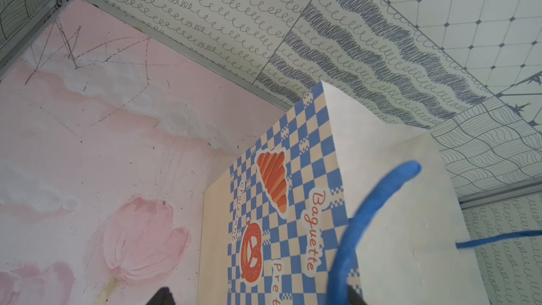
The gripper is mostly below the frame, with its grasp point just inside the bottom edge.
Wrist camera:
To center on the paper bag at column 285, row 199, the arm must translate right.
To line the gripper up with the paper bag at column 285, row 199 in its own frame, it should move 2.7 centimetres to the right and 3.8 centimetres down.
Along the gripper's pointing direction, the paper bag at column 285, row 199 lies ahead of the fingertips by 11.6 centimetres.
